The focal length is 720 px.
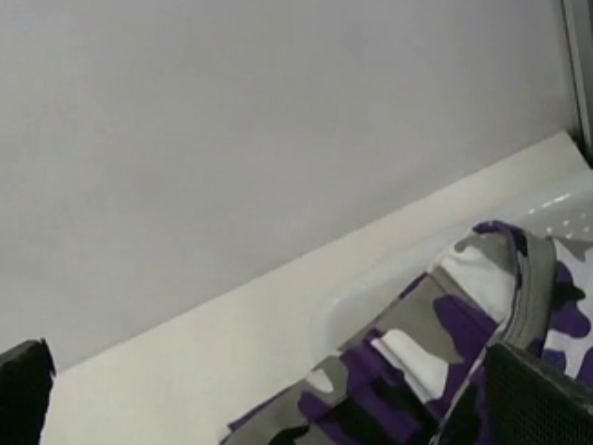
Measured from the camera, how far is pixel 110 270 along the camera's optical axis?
0.572m

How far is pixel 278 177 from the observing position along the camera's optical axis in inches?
20.99

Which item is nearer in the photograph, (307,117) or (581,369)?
(581,369)

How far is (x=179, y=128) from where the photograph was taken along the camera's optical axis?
0.467 meters

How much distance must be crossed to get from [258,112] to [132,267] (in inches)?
7.23

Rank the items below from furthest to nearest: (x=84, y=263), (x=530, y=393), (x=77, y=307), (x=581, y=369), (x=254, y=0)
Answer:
(x=77, y=307), (x=84, y=263), (x=254, y=0), (x=581, y=369), (x=530, y=393)

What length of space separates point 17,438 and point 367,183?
458 millimetres

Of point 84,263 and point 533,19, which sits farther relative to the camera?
point 84,263

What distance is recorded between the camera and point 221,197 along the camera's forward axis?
0.534m

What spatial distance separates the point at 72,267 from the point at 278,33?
25.4 cm

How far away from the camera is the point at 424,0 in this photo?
437 mm

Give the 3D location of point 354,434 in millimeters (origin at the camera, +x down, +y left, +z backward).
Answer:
(123, -34, -410)

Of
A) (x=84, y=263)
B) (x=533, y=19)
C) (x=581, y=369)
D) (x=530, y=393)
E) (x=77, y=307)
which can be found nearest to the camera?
(x=530, y=393)

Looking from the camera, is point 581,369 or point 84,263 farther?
point 84,263

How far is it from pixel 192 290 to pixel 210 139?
0.189m

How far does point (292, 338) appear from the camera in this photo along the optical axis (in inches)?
23.40

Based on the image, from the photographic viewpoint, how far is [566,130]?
574 millimetres

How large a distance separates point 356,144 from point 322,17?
12.2 centimetres

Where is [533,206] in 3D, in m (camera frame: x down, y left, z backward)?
(-0.009, -0.146, -0.445)

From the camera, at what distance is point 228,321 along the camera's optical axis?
62.7 cm

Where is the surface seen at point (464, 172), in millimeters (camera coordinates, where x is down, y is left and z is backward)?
(-40, -136, -587)

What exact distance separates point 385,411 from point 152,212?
0.740 ft

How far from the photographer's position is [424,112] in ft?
1.691
